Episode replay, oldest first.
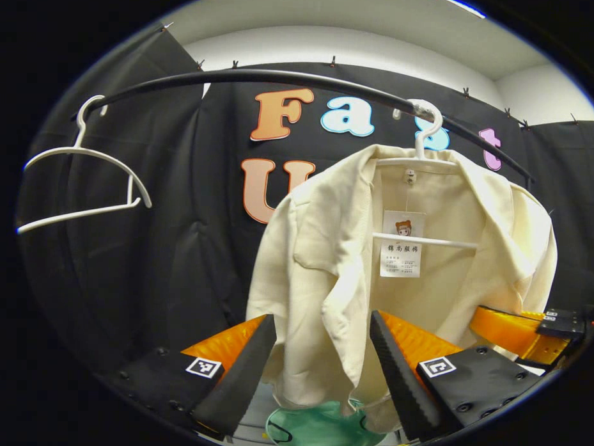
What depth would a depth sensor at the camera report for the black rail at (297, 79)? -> 16.4 cm or so.
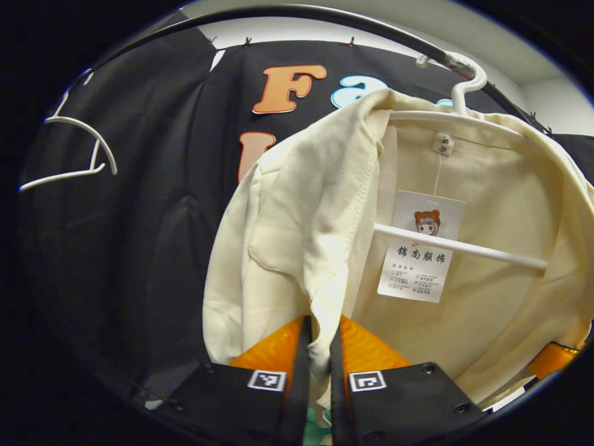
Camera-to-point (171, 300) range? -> Estimated at 73.2 cm.
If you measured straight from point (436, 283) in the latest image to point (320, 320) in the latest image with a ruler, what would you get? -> Best guess: 8.7 cm.
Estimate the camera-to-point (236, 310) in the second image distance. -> Depth: 21.2 cm.
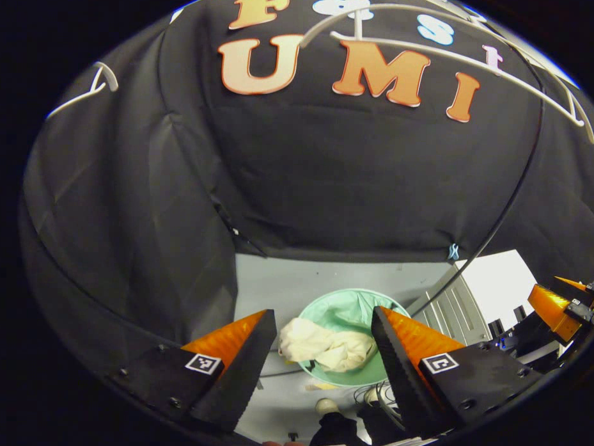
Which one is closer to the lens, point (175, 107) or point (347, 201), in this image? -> Point (175, 107) is in front.
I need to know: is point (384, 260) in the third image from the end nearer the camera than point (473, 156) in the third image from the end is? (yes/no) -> yes
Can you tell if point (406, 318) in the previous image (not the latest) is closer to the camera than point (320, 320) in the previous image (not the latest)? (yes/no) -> no
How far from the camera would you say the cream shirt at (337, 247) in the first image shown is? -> Maybe 21.4 cm.
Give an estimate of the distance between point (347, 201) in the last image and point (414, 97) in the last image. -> It comes to 57.0 cm.
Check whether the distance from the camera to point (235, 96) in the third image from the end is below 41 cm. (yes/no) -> no
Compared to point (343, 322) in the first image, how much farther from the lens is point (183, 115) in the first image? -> Something like 55.6 cm.
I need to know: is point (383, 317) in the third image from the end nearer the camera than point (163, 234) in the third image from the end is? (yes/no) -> yes
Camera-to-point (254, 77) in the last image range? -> About 50.6 cm.
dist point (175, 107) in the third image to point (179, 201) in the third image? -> Somewhere around 44.3 cm.
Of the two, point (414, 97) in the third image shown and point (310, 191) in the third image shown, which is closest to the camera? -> Point (414, 97) in the third image shown, by the look of it.
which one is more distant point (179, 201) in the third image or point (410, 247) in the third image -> I'd go with point (410, 247) in the third image.
